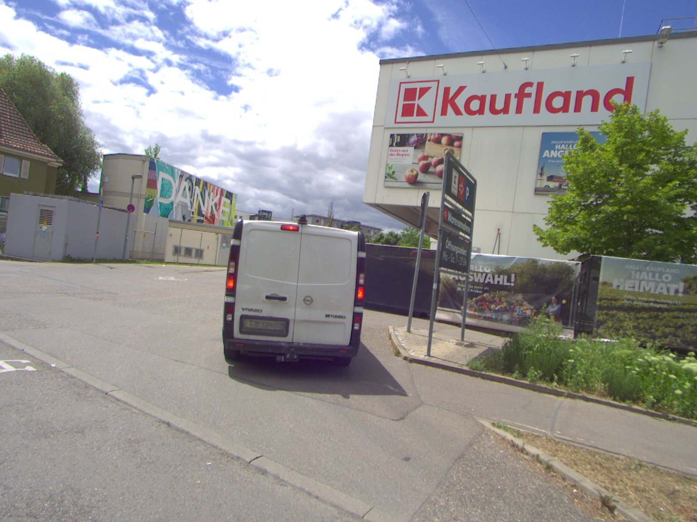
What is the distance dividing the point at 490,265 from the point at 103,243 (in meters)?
17.7

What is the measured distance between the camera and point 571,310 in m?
10.7

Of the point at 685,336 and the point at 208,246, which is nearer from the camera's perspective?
the point at 685,336

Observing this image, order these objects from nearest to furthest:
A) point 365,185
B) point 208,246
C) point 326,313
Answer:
point 326,313, point 365,185, point 208,246

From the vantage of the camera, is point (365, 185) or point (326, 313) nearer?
point (326, 313)

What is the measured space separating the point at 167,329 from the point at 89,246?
14.7 metres

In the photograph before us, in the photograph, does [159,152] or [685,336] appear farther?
[159,152]

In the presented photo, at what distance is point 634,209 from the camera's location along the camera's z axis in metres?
10.4

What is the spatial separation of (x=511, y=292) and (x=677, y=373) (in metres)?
5.42

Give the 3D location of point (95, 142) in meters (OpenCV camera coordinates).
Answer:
(-27.93, -12.65, 47.25)

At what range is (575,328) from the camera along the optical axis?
34.9 feet

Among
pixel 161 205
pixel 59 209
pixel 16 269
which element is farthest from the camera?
pixel 161 205

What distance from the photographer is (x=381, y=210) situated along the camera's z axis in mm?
23612

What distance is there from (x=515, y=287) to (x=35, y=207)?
19.4 meters

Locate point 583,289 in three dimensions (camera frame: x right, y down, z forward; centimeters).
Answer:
(573, 68, 1058)

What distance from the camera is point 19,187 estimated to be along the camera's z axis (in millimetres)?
31099

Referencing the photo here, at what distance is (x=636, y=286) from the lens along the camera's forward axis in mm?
10125

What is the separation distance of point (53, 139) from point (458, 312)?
4461cm

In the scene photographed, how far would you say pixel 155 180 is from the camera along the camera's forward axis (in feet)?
152

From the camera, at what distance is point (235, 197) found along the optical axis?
65326mm

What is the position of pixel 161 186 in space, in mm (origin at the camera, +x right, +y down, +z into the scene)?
(-20765, -7917, 47454)

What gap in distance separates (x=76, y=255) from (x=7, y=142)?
18.8m

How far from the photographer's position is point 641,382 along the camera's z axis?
5.73 meters
